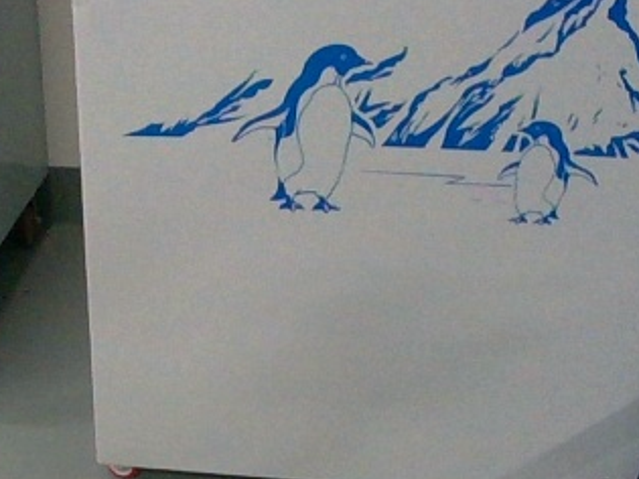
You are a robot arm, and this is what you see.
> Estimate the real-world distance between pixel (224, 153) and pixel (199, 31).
9.0 centimeters
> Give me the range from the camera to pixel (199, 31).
57.9 centimeters
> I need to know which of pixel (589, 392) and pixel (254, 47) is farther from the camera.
pixel (589, 392)
